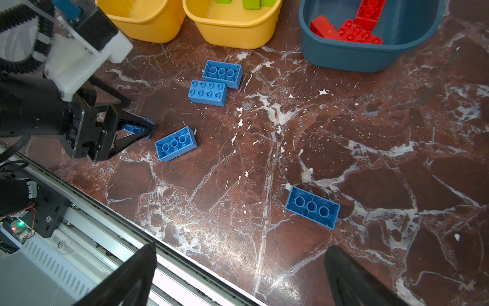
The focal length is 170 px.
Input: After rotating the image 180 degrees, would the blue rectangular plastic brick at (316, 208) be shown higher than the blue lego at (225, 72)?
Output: yes
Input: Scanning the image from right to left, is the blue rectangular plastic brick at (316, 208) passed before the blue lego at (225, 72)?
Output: yes
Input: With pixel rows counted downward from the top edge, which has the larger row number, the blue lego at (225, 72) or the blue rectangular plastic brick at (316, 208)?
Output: the blue rectangular plastic brick
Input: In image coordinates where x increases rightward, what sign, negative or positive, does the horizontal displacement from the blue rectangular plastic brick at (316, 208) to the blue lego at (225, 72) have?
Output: negative
